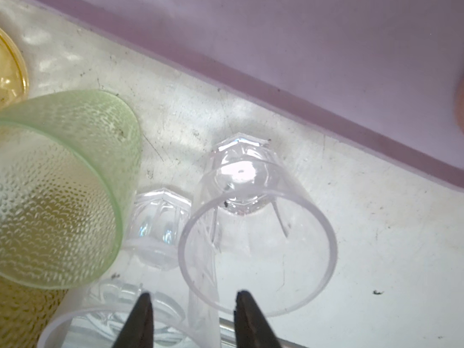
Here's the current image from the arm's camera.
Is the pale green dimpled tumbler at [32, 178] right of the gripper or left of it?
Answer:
left
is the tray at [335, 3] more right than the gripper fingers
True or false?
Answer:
true
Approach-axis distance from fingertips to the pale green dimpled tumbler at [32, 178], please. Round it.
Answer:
around 7 cm
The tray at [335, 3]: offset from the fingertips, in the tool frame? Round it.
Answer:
right: 7 cm; up: 8 cm; forward: 9 cm
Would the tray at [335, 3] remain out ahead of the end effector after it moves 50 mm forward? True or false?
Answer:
true
